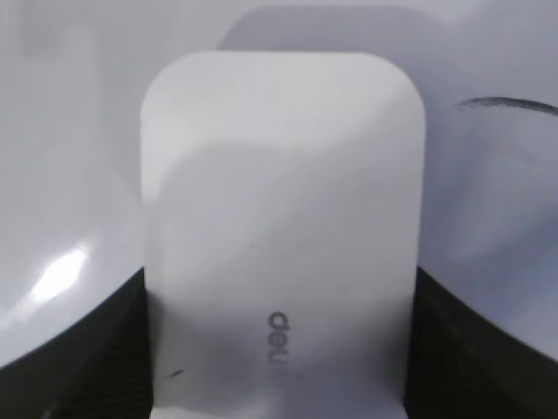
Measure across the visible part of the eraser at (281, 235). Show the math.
Actual span ≈ 5.7 cm
Opposite edges: (146, 235), (418, 235)
Span in the image = 418 - 146 = 272 px
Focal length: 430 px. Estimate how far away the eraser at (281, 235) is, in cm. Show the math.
Distance = focal length × actual span / span in the image = 430 × 5.7 / 272 = 9.0 cm
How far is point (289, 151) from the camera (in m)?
0.085
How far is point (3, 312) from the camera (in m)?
0.151
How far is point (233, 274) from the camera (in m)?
0.090
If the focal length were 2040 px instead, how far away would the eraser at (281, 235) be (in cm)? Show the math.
Distance = focal length × actual span / span in the image = 2040 × 5.7 / 272 = 42.8 cm
